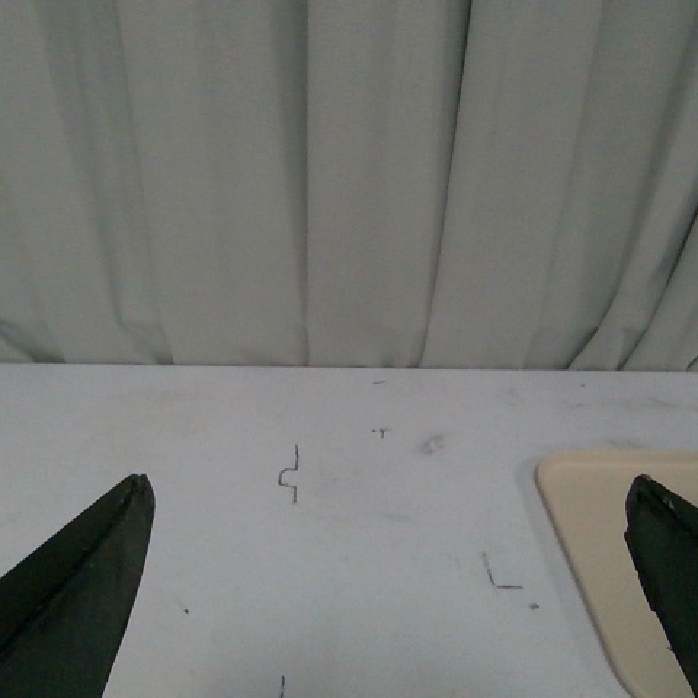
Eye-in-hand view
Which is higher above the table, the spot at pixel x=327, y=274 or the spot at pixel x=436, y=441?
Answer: spot at pixel x=327, y=274
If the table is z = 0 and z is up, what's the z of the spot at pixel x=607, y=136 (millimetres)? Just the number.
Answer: 243
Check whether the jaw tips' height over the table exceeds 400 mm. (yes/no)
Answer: No
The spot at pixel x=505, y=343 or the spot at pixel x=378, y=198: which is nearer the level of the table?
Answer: spot at pixel x=505, y=343
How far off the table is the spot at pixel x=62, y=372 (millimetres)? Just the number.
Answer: 0
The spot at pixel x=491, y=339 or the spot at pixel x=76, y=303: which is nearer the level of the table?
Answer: spot at pixel x=491, y=339
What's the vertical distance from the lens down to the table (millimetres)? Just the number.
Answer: 333
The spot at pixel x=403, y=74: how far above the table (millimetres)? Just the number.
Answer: 288
